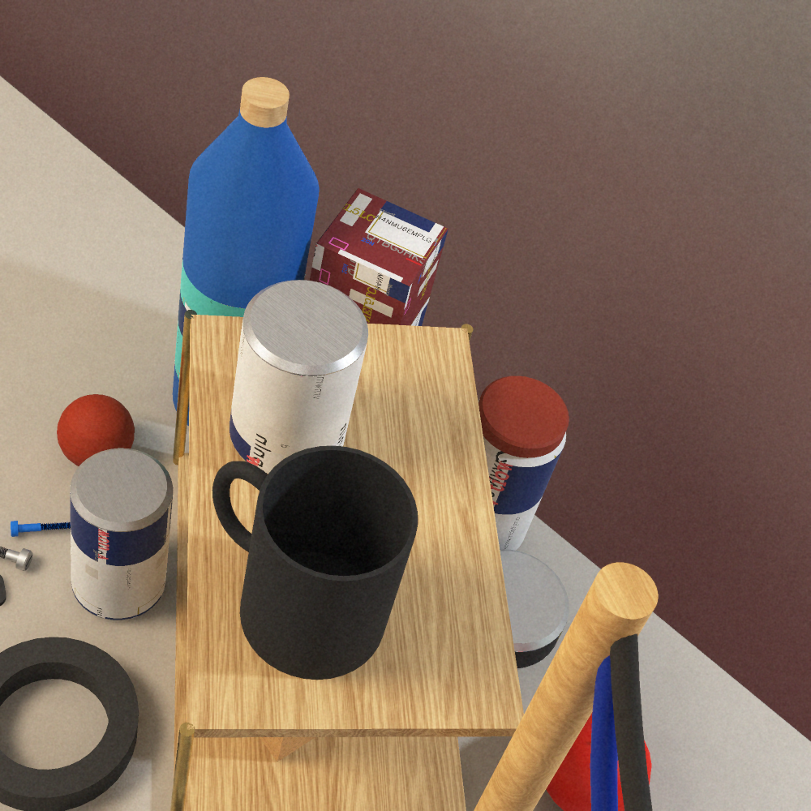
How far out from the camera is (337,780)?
3.133 ft

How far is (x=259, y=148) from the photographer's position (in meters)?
0.924

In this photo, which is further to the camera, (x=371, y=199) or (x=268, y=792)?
(x=371, y=199)

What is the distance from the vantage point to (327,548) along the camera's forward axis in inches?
34.07

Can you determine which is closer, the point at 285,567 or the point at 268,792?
the point at 285,567

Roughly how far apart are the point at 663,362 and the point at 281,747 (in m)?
0.616

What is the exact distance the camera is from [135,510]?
0.926 meters

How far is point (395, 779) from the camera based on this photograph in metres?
0.962

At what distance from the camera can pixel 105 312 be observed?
1.184m

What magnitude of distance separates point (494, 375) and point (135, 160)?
0.590 metres

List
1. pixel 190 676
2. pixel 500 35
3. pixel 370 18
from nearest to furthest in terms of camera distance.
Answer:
pixel 190 676
pixel 500 35
pixel 370 18

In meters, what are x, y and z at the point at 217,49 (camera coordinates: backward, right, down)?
(-1.605, -0.209, -0.397)

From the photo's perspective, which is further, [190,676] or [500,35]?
[500,35]

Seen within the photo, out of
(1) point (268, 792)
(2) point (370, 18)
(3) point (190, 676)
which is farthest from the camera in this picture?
(2) point (370, 18)

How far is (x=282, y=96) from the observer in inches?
35.94

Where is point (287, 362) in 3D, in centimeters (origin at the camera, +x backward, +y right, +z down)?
(-82.0, -6.7, -2.5)

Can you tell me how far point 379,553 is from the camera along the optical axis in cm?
83.7

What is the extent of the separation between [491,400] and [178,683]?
289mm

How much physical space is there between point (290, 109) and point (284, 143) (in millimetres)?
661

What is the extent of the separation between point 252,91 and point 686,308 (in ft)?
1.842

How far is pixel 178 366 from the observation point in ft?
3.595

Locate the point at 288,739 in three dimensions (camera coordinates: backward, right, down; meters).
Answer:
(-0.936, -0.076, 0.217)

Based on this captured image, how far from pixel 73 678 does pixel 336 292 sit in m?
0.332
